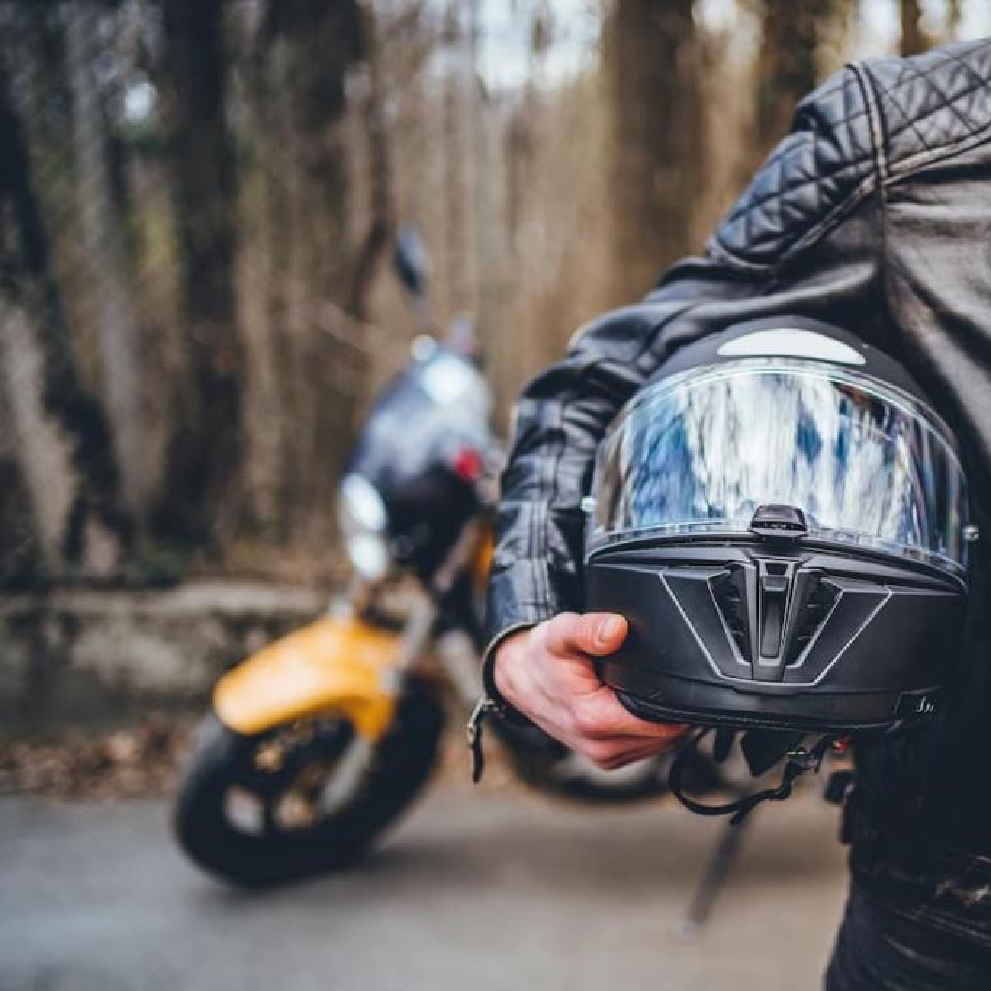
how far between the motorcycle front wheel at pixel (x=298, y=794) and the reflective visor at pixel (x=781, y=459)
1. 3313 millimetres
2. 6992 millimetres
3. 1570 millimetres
3.
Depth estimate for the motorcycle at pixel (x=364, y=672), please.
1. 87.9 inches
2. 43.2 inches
1.
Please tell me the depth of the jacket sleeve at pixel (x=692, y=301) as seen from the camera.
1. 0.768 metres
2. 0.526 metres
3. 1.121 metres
3.
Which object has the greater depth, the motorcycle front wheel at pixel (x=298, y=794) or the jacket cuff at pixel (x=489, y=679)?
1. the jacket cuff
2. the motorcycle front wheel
2.
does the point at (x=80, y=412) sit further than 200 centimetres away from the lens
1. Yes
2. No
1.
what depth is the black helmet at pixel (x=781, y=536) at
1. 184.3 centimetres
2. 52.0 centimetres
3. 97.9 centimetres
3.
